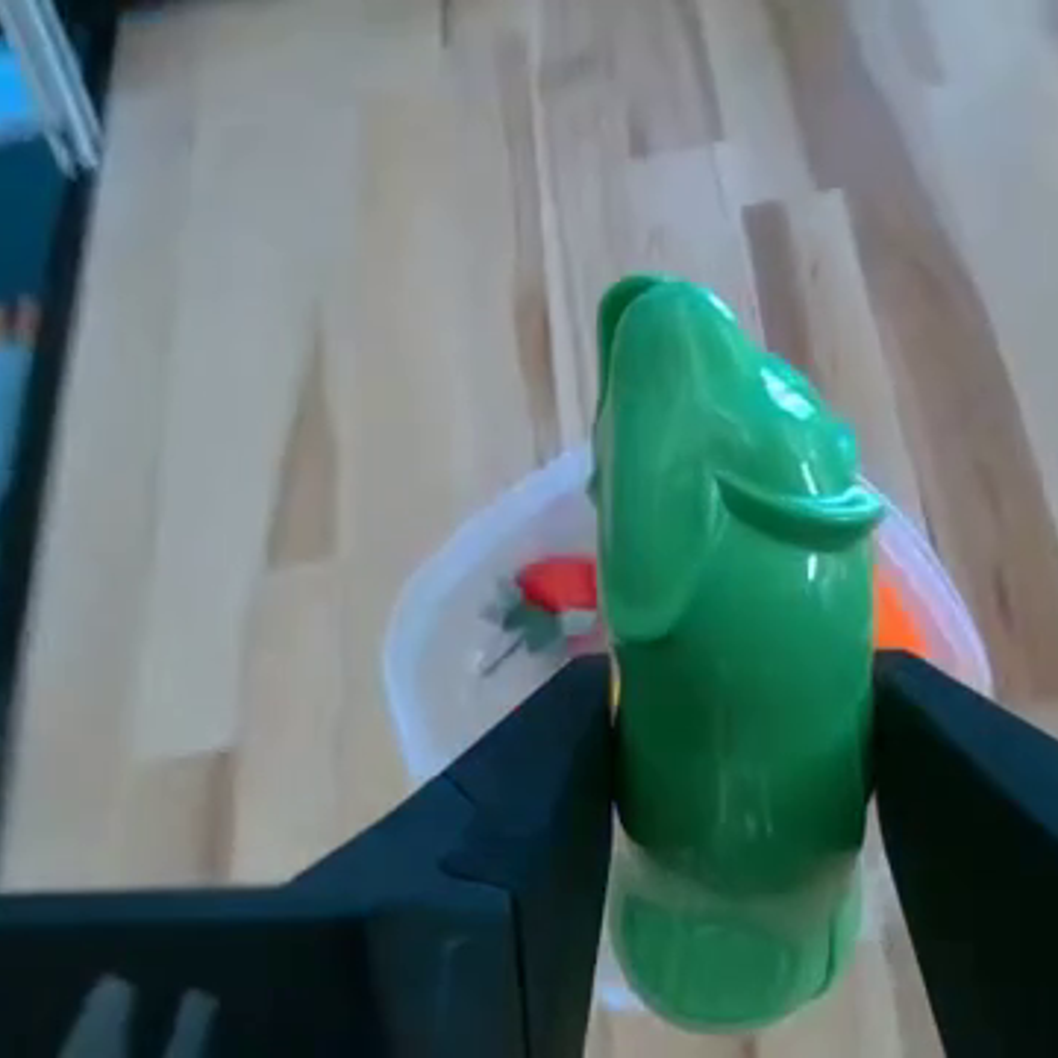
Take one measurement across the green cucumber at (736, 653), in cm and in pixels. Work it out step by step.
Physical size ~ 2.5 cm
Edges: (609, 653), (871, 653)
Size in pixels = 871 - 609 = 262 px
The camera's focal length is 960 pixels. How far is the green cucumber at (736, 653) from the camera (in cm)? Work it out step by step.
Depth = focal length * physical size / size in pixels = 960 * 2.5 / 262 = 9.2 cm
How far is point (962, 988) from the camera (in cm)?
8.0
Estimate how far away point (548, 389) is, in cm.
38.9
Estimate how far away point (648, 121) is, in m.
0.438
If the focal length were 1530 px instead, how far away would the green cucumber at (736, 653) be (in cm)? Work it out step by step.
Depth = focal length * physical size / size in pixels = 1530 * 2.5 / 262 = 14.6 cm
